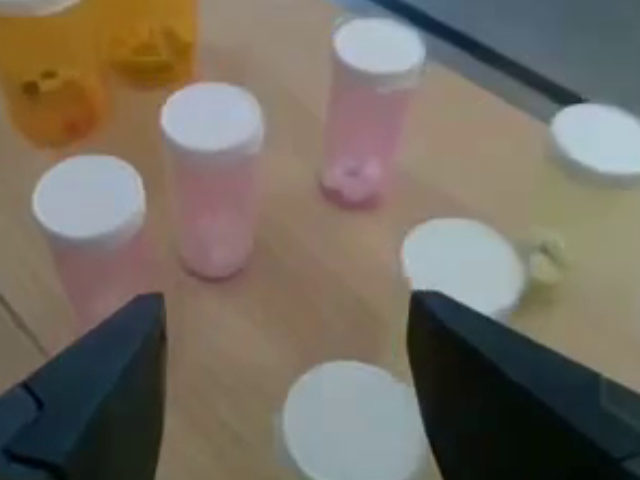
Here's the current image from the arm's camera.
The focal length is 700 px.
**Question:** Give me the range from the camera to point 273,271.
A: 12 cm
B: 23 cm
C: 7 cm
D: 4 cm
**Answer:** B

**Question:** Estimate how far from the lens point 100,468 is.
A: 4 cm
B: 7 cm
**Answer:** B

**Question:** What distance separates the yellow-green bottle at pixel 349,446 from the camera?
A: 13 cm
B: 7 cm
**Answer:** A

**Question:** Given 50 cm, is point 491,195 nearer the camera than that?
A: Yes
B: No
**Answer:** A

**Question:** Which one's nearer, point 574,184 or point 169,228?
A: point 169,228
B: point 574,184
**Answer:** B

